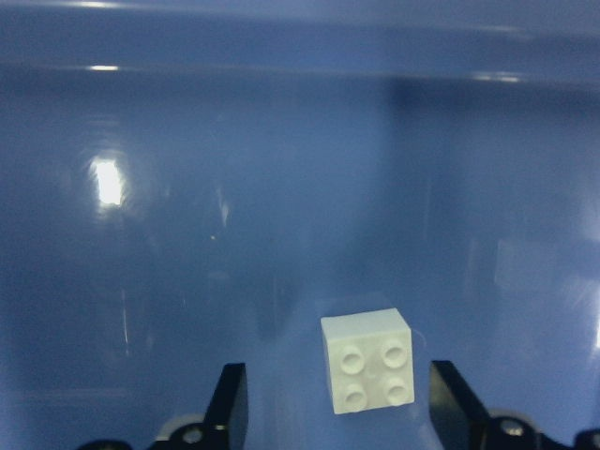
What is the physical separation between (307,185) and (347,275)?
41 millimetres

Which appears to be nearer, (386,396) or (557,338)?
(386,396)

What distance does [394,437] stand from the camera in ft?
0.66

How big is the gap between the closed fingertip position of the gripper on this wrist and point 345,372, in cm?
0.8

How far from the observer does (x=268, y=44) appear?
157mm

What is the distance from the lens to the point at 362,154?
0.561 feet

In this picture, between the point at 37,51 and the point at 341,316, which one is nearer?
the point at 37,51

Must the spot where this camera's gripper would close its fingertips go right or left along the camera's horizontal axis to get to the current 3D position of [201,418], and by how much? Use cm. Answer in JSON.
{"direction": "left", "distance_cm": 5.6}

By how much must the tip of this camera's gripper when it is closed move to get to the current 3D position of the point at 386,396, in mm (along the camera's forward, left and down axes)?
(8, -20, 8)

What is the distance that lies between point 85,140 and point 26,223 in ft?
0.13

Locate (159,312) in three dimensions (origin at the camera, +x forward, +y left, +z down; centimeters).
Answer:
(17.7, 5.8, 3.5)

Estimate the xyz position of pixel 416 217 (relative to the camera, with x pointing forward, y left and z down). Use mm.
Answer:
(179, -47, -4)

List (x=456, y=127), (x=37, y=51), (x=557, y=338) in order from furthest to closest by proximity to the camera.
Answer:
(x=557, y=338), (x=456, y=127), (x=37, y=51)

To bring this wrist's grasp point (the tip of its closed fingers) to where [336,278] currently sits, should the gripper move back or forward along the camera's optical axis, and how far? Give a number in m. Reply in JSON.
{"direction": "forward", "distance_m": 0.021}

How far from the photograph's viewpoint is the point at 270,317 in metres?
0.18

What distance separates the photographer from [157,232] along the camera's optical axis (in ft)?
0.56

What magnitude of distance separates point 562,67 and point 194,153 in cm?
14.6

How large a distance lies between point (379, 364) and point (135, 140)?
4.93 inches

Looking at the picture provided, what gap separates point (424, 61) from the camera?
16.4cm

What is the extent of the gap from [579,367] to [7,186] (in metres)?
0.26

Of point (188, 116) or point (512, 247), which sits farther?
point (512, 247)

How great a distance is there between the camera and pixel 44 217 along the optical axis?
0.16m

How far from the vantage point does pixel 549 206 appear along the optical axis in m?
0.18

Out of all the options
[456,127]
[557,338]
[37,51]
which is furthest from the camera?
[557,338]

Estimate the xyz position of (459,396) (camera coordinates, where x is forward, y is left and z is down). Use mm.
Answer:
(125, -45, 49)

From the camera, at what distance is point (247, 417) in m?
0.15
